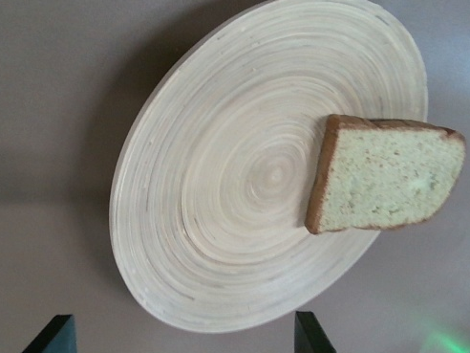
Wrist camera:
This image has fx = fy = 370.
> For the next grasp on the plate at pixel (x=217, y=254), shift left or shift right? Reply in plain English.
Should be right.
> in gripper frame, up/down to the bread? Reply in plain English.
It's 5.1 centimeters up.
> How far sideways must you move the gripper to be aligned with the bread? Reply in plain English.
Should be 17.3 centimeters to the right.
